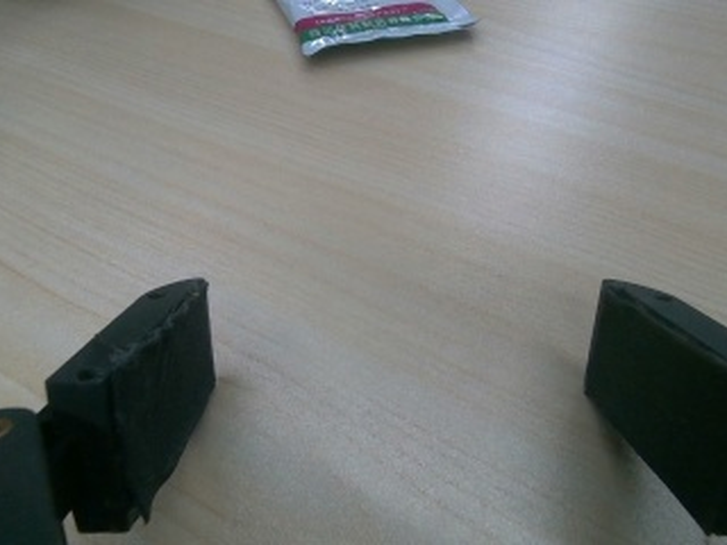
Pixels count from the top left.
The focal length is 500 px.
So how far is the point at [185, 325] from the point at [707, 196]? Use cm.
About 14.1 centimeters
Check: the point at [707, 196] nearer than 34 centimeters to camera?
Yes
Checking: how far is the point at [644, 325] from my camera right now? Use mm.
About 74 millimeters
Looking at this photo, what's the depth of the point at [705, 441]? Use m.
About 0.064 meters
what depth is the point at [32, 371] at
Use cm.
About 10.3 centimeters
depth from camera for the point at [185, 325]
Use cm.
About 7.6 centimeters
